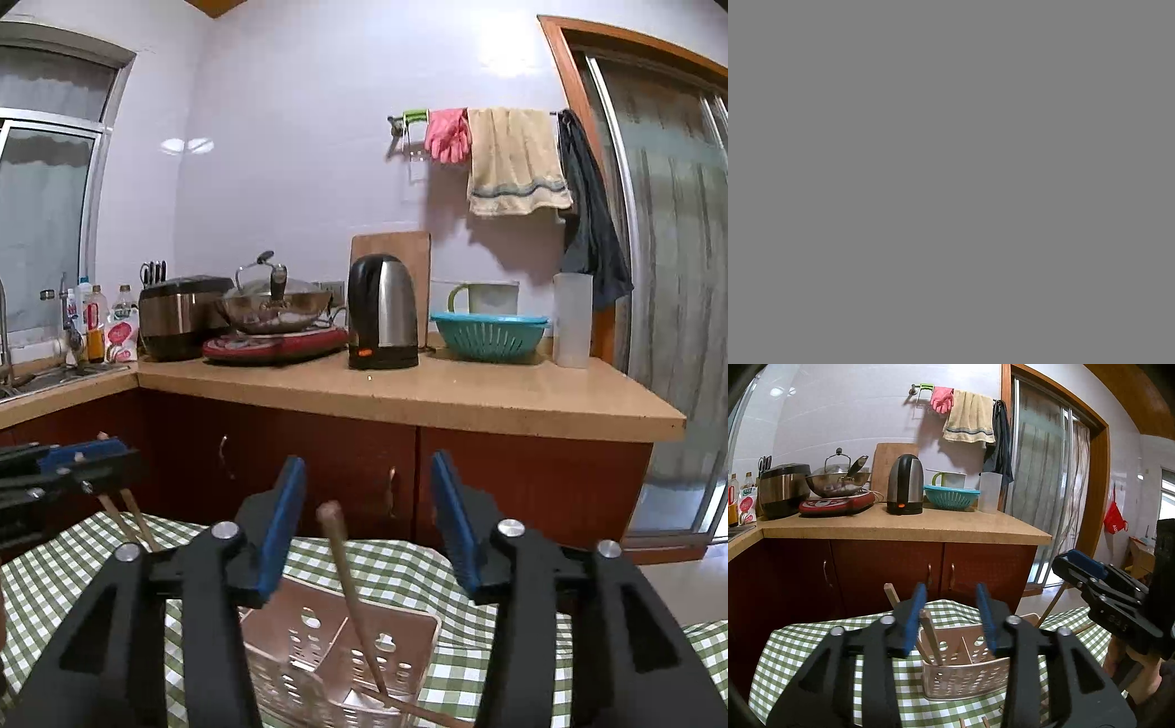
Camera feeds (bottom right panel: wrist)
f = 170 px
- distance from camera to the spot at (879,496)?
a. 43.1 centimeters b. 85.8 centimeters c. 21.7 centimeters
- b
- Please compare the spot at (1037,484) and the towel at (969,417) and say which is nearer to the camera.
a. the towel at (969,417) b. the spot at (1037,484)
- a
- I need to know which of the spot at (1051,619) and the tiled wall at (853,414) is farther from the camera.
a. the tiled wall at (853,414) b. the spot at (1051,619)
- a
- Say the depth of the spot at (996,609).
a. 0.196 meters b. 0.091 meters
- b
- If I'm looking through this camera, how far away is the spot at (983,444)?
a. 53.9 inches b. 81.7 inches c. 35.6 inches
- c
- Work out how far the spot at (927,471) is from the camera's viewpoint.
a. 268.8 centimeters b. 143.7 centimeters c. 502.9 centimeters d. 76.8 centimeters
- d
